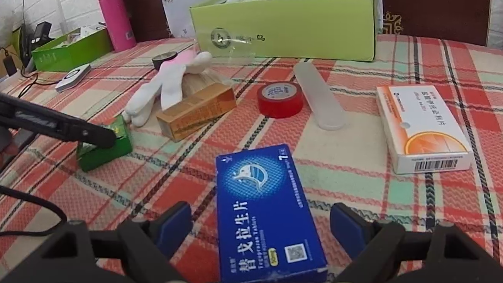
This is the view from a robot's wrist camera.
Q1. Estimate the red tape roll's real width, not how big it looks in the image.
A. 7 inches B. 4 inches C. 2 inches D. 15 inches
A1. C

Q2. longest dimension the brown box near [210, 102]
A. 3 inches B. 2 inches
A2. A

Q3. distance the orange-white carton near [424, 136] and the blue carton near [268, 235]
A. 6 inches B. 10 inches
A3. A

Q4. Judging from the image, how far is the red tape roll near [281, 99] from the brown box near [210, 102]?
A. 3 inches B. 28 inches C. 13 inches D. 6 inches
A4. A

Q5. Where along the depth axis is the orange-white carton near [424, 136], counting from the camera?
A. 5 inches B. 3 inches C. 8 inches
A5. C

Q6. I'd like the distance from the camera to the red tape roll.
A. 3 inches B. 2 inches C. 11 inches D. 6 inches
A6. C

